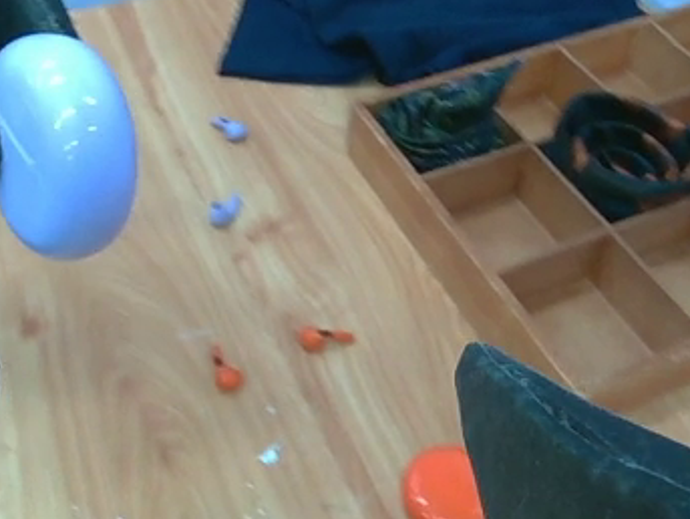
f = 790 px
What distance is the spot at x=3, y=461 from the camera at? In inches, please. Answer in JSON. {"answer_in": 16.2}
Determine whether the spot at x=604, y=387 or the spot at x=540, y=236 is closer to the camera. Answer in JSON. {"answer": "spot at x=604, y=387"}
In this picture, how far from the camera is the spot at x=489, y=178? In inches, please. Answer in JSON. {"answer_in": 21.2}
